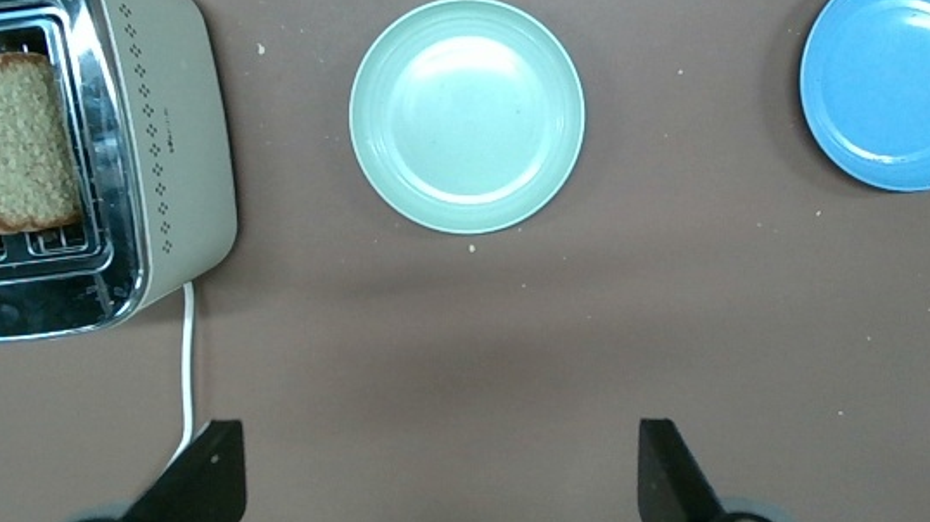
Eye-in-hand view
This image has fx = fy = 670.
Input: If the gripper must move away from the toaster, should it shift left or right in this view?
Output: right
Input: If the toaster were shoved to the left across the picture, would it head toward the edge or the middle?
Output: the edge
